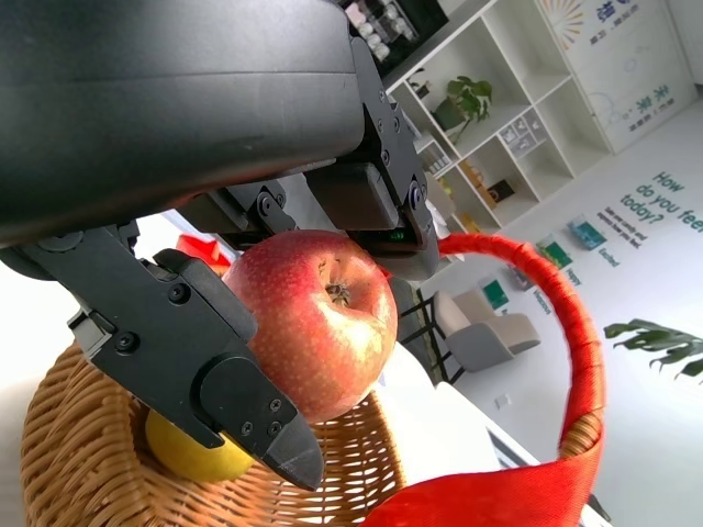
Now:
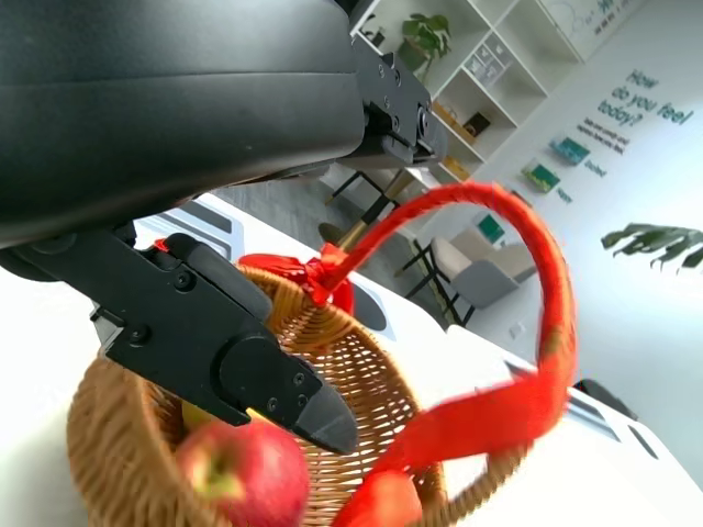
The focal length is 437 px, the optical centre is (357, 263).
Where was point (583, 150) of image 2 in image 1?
[600, 238]
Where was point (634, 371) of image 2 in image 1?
[614, 470]
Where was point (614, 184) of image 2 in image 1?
[625, 277]
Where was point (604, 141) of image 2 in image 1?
[622, 232]
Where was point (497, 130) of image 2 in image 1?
[519, 200]
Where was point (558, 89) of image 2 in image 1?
[585, 174]
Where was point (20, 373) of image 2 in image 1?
[1, 332]
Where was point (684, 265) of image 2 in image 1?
[684, 371]
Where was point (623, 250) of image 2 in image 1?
[624, 344]
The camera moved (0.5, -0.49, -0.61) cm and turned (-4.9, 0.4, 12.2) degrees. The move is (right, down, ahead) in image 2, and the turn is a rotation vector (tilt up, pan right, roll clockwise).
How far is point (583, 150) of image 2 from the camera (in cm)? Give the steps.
Same point in image 1: (600, 238)
Lens distortion: small
Without the rotation = (600, 238) rotated by (4.9, -0.4, -12.2) degrees = (584, 149)
Disparity in x = 584 - 583 = 1 px, too small to triangulate
Depth by eye ~ 308.7 cm
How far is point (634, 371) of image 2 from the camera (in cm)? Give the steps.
Same point in image 1: (614, 470)
Lens distortion: small
Without the rotation = (614, 470) rotated by (4.9, -0.4, -12.2) degrees = (635, 370)
Disparity in x = 635 - 634 = 1 px, too small to triangulate
Depth by eye ~ 231.5 cm
